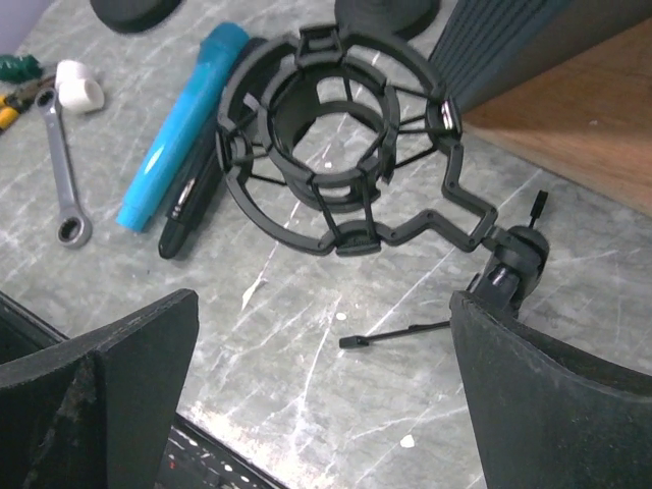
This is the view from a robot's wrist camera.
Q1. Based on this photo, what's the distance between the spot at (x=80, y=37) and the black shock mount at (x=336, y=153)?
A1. 417 mm

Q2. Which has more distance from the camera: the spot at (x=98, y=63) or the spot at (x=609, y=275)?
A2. the spot at (x=98, y=63)

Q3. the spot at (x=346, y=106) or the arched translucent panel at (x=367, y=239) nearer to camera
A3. This photo doesn't show any arched translucent panel.

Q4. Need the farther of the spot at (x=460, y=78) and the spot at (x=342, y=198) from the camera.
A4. the spot at (x=460, y=78)

